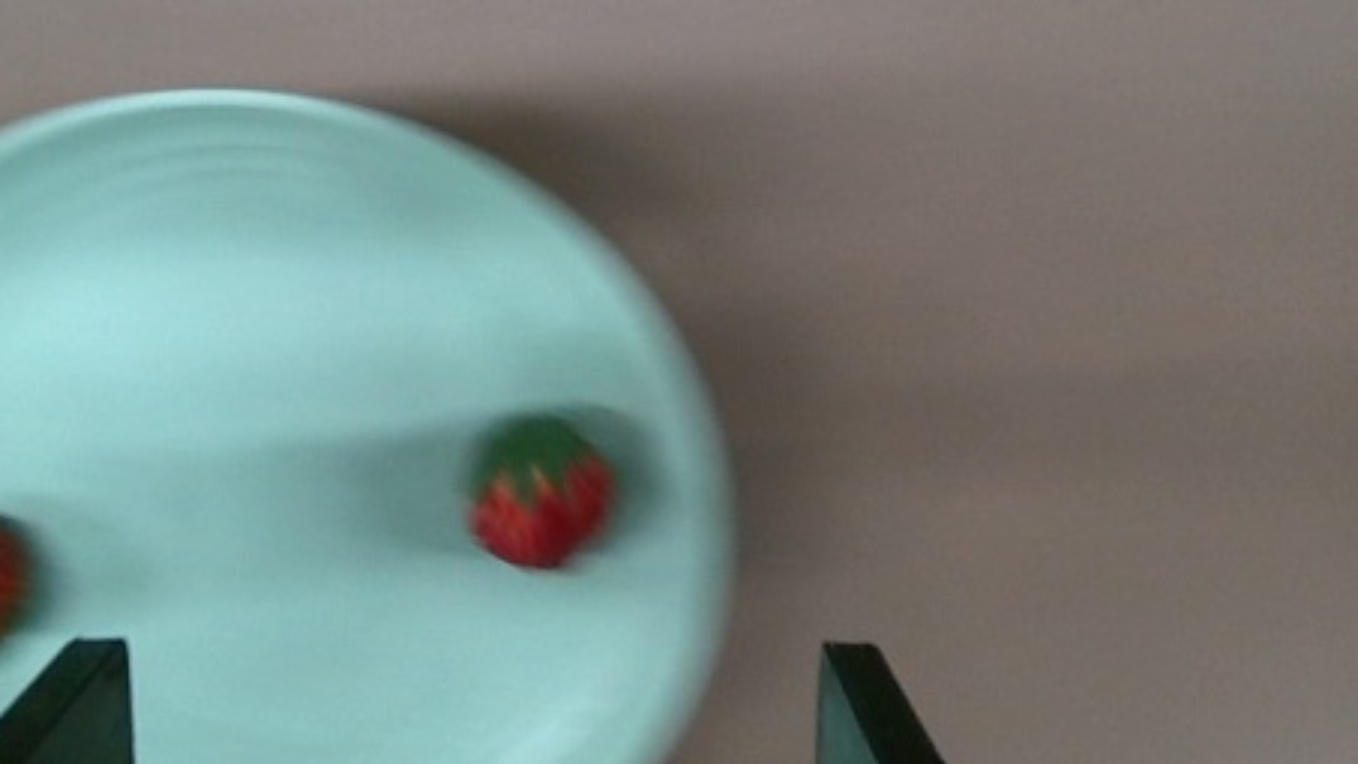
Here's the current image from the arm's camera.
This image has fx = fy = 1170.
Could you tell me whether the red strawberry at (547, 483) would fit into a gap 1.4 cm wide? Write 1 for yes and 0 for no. 0
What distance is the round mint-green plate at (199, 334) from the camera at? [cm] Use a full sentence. Along the camera's viewing axis, the round mint-green plate at (199, 334) is 25.7 cm out.
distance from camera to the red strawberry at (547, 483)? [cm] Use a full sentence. The distance between the lens and the red strawberry at (547, 483) is 24.3 cm.
